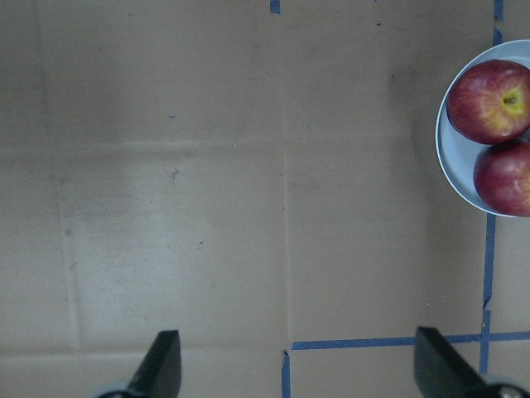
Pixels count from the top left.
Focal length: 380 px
After the wrist spins the camera 360 degrees about its viewing axis, where does the plate seen at [457, 151] appear, left or right?
Right

To tow the apple seen at [489, 101] toward the nearer side edge of the picture, do you pull it right?
Yes

